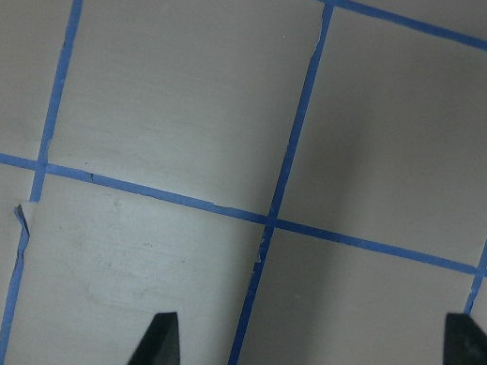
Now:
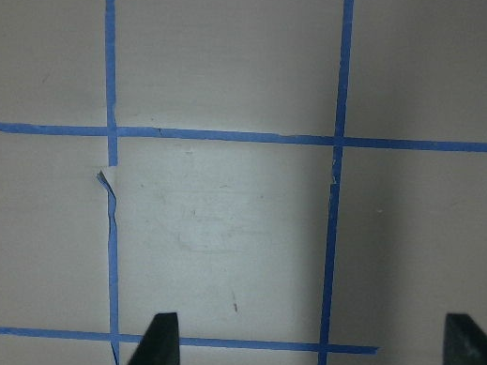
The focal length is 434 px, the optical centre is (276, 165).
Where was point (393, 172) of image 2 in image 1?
[318, 261]
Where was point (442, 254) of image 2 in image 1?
[350, 350]
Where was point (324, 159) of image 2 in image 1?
[253, 236]
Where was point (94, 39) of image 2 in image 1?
[43, 71]
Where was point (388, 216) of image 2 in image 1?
[305, 304]
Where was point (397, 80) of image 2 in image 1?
[338, 174]
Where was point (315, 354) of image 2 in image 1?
out of view
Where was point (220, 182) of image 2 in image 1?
[144, 239]
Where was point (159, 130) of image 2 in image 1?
[91, 175]
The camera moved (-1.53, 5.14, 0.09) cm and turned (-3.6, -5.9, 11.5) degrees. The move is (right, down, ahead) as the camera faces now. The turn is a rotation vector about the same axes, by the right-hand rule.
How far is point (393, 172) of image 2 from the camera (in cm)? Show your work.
Same point in image 1: (318, 261)
Lens distortion: small
With the camera's turn undone = (318, 261) rotated by (3.6, 5.9, -11.5) degrees = (379, 220)
Parallax in y = 220 - 172 = 48 px
Pixels from centre = 220 - 165 = 55 px
Depth = (focal length × move down - pixels from centre × move ahead) / parallax = (434 × 5.14 - 55 × 0.09) / 48 = (2230.76 - 4.95) / 48 = 2225.81 / 48 = 46.4 cm
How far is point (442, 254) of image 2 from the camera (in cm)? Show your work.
Same point in image 1: (350, 350)
Lens distortion: small
With the camera's turn undone = (350, 350) rotated by (3.6, 5.9, -11.5) degrees = (428, 300)
Parallax in y = 300 - 254 = 46 px
Pixels from centre = 300 - 165 = 135 px
Depth = (focal length × move down - pixels from centre × move ahead) / parallax = (434 × 5.14 - 135 × 0.09) / 46 = (2230.76 - 12.15) / 46 = 2218.61 / 46 = 48.2 cm
